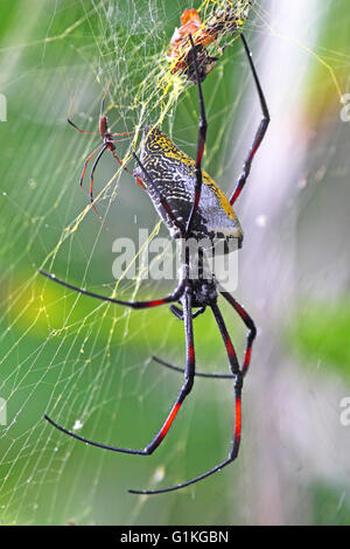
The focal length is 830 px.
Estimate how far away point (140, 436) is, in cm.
18.3
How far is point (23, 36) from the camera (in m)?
0.148
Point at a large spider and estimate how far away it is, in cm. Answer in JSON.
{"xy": [190, 221], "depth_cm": 14.2}
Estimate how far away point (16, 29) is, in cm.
14.7
